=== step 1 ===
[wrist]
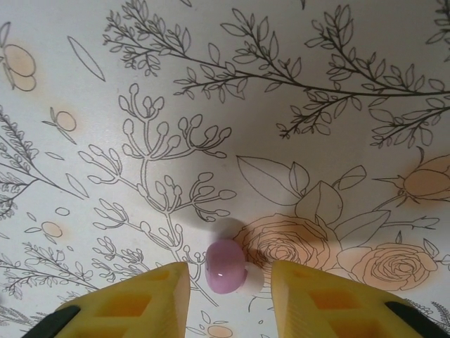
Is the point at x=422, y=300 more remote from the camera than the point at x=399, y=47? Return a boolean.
true
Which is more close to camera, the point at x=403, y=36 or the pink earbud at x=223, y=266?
the point at x=403, y=36
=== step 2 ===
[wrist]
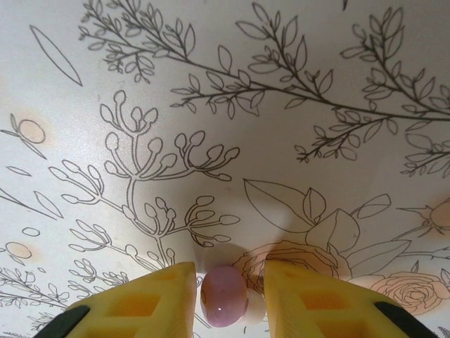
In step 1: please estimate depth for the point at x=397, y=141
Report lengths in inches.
~3.0 inches
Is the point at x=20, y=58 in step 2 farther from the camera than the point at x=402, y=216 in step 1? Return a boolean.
false
